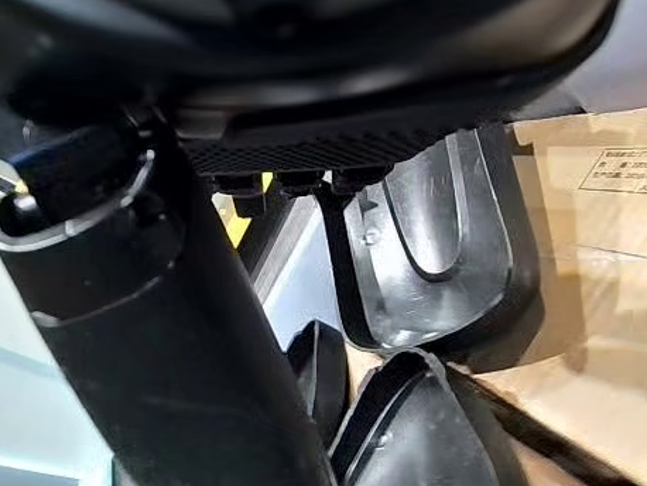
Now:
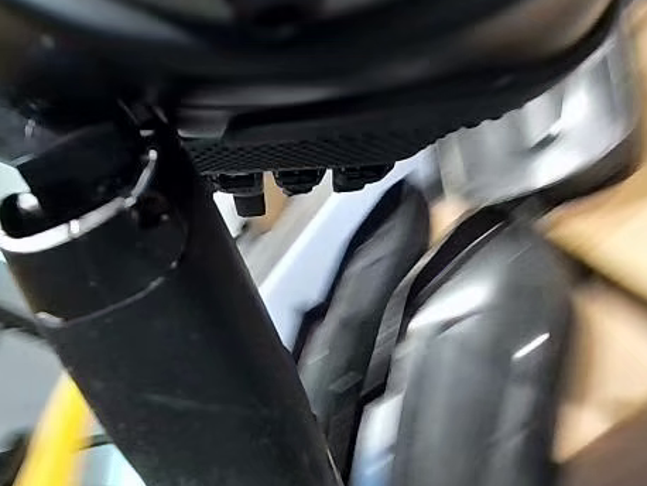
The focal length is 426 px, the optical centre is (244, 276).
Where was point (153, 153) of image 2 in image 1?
on the gripper
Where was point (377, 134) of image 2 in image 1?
on the gripper
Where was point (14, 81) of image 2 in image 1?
on the gripper
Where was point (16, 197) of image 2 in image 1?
on the gripper
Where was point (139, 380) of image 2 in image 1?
on the gripper
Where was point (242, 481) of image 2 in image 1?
on the gripper
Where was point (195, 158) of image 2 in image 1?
on the gripper
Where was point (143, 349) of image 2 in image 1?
on the gripper
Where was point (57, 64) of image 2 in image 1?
on the gripper
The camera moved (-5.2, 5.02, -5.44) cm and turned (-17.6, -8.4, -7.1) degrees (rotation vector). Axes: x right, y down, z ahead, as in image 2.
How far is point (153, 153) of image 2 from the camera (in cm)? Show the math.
In image 1: it moves with the camera, so can't triangulate
Estimated depth ~ 5.5 cm
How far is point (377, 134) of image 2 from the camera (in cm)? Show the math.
In image 1: it moves with the camera, so can't triangulate
Estimated depth ~ 6.4 cm
